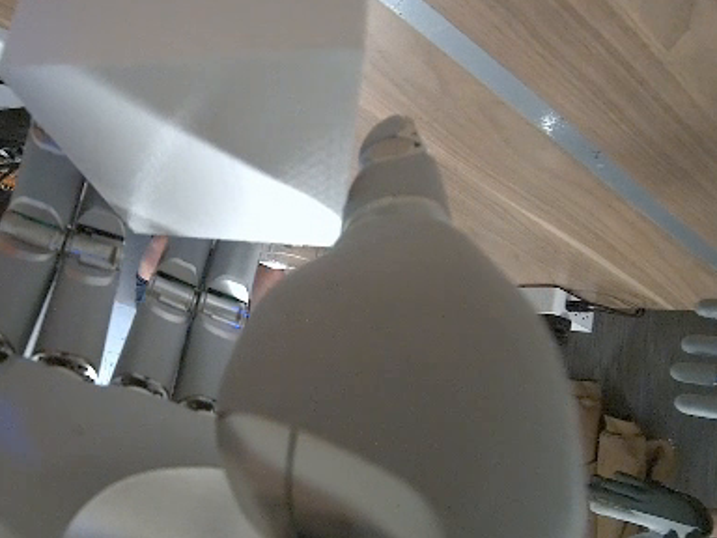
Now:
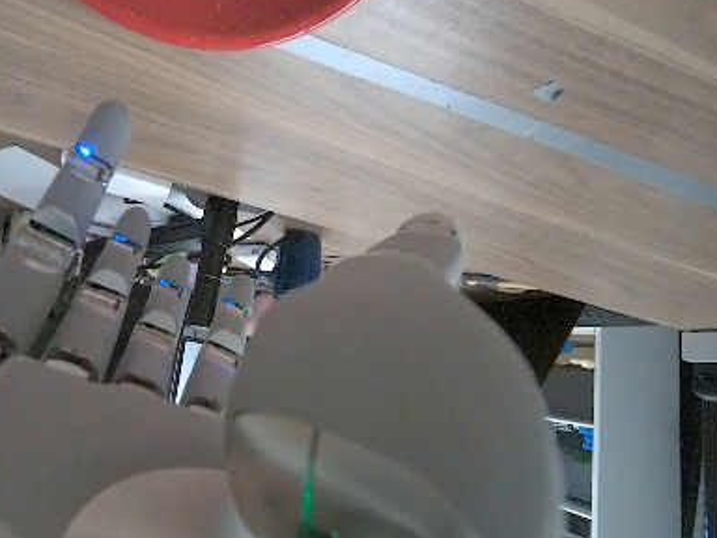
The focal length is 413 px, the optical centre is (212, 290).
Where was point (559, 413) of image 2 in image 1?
hidden
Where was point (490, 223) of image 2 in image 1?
[362, 138]
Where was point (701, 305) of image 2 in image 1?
[527, 255]
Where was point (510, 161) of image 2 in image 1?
[380, 49]
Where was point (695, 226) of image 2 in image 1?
[531, 158]
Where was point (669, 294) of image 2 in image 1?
[505, 241]
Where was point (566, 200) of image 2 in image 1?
[429, 113]
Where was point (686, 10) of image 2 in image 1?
out of view
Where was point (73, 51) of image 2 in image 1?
out of view
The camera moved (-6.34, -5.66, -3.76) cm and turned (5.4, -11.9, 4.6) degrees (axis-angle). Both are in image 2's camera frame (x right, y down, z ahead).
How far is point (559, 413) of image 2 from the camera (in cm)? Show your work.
In image 1: hidden, so can't triangulate
Depth by eye ≈ 171.3 cm
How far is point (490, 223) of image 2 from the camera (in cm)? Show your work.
In image 1: (362, 138)
Lens distortion: small, but non-square pixels can throw off triangulation
Depth by eye ≈ 44.5 cm
